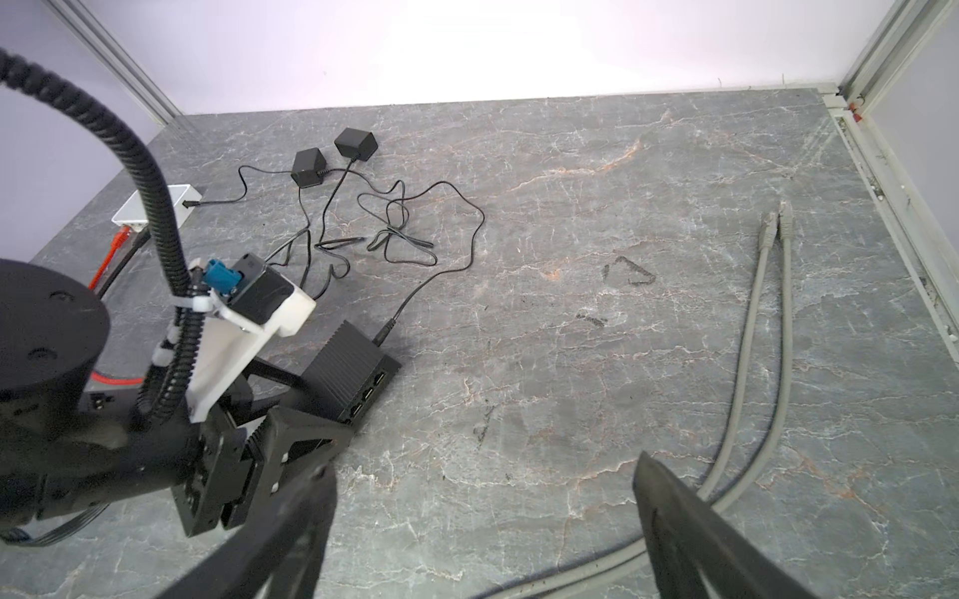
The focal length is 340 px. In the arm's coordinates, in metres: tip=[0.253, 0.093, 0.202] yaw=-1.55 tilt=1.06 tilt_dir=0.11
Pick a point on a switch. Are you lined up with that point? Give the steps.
Switch: at (357, 363)
Where the gripper would land if lowered straight down: (523, 509)
Offset right in the picture ≈ -0.141 m
Offset up in the picture ≈ 0.106 m
Picture right, in the arm's axes = (cos(yaw), sin(yaw)) = (cos(-1.55), sin(-1.55)) = (0.021, -1.000)
Picture up, in the arm's axes = (-sin(yaw), cos(yaw)) = (1.000, 0.021)
Move = offset right × picture right + offset up × picture up = -0.141 × (0.021, -1.000) + 0.106 × (1.000, 0.021) = (0.103, 0.143) m
New position = tip + move = (0.253, 0.093) + (0.103, 0.143) = (0.356, 0.236) m
Length of the move = √(0.103² + 0.143²) = 0.176 m
Lined up (within 0.02 m)? 0.176 ≥ 0.02, so no
